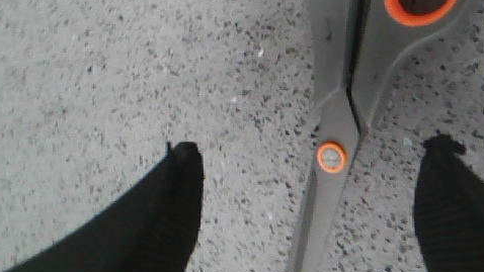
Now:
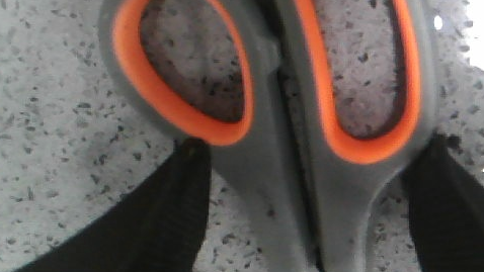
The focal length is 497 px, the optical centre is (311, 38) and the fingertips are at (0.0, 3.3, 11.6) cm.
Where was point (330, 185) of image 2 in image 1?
[375, 32]
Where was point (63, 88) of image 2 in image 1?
out of view
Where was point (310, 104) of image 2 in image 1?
out of view
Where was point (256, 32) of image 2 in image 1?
out of view
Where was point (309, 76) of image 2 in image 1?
out of view
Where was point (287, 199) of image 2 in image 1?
[343, 32]
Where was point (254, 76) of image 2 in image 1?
out of view
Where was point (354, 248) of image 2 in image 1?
[376, 84]
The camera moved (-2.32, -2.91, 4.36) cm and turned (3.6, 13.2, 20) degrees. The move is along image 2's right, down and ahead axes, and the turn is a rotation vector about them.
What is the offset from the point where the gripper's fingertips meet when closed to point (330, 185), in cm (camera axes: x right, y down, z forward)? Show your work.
Same point in image 1: (375, 32)
Lens distortion: small
Without the rotation = (375, 32) rotated by (-3.6, -13.2, -20) degrees = (262, 61)
Shift in y = 61 - 185 = -124 px
Pixels from centre = 61 - 38 = 23 px
Depth = (focal length * move down - pixels from centre * move ahead) / shift = (497 * (-2.91) - 23 * 4.36) / (-124) = (-1446.27 - 100.28) / (-124) = -1546.55 / (-124) = 12.5 cm
Right of the camera = (x - centre x) * depth / focal length = (330 - 311) * 12.5 / 497 = 0.5 cm
Down from the camera = (y - centre y) * depth / focal length = (185 - 38) * 12.5 / 497 = 3.7 cm
Offset = (right, down, depth) - fingertips = (0.5, 3.7, 12.5) - (0.0, 3.3, 11.6) = (0.5, 0.4, 0.9) cm
Between the fingers? maybe
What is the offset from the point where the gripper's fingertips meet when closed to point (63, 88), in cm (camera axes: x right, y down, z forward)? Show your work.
Same point in image 1: out of view, so can't triangulate
Depth ≈ 13.7 cm
Right of the camera = (x - centre x) * depth / focal length = (63 - 311) * 13.7 / 497 = -6.8 cm
Down from the camera = (y - centre y) * depth / focal length = (88 - 38) * 13.7 / 497 = 1.4 cm
Offset = (right, down, depth) - fingertips = (-6.8, 1.4, 13.7) - (0.0, 3.3, 11.6) = (-6.8, -1.9, 2.1) cm
Between the fingers? no
